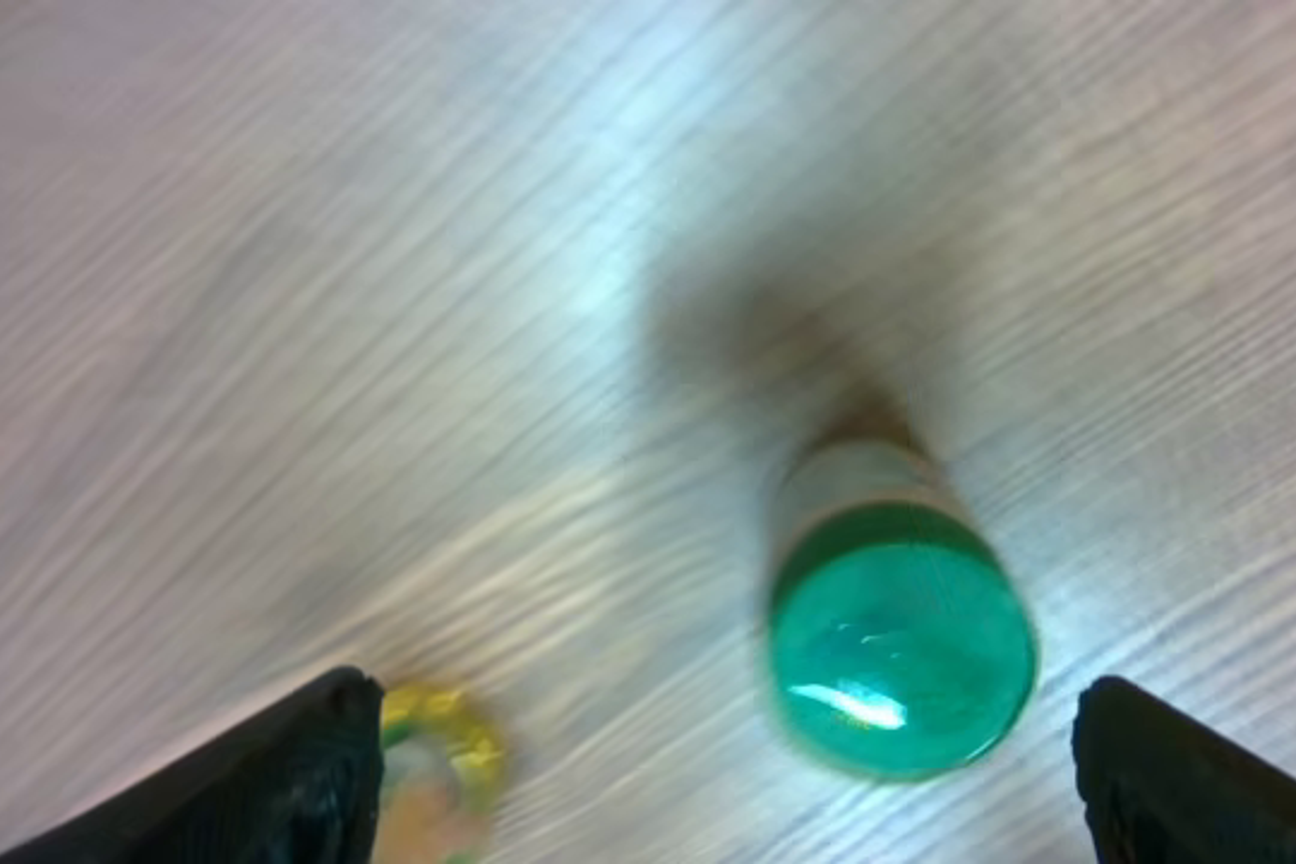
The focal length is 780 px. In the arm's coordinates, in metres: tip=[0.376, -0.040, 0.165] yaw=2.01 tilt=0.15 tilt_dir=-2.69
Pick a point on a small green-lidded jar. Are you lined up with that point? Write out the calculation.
Small green-lidded jar: at (903, 630)
Going straight down, the gripper lands at: (750, 395)
Offset right in the picture ≈ 0.036 m
Offset up in the picture ≈ -0.034 m
Picture right, in the arm's axes = (cos(yaw), sin(yaw)) = (cos(2.01), sin(2.01)) = (-0.425, 0.905)
Picture up, in the arm's axes = (-sin(yaw), cos(yaw)) = (-0.905, -0.425)
Move = offset right × picture right + offset up × picture up = 0.036 × (-0.425, 0.905) + (-0.034) × (-0.905, -0.425) = (0.015, 0.047) m
Target = tip + move = (0.376, -0.040) + (0.015, 0.047) = (0.391, 0.007) m
Length of the move = √(0.015² + 0.047²) = 0.049 m
Lined up (within 0.02 m)? 0.049 ≥ 0.02, so no
